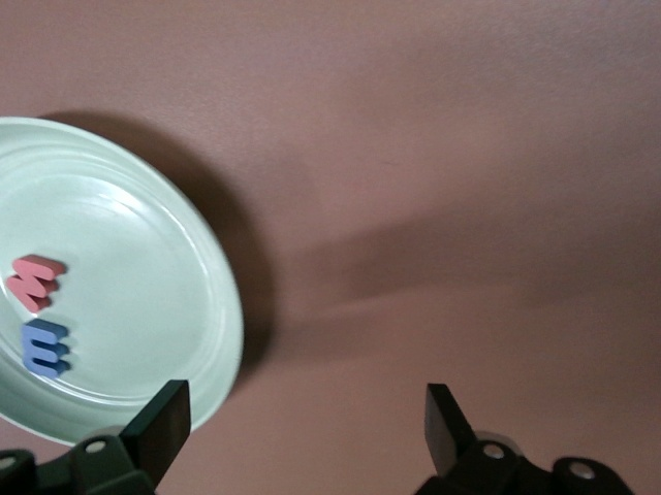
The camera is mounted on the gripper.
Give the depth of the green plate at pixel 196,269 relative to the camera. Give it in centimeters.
It's roughly 22.2 centimetres from the lens.
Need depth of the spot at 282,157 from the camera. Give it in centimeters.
20.4 centimetres from the camera.
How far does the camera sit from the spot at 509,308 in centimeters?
About 22.0 centimetres.
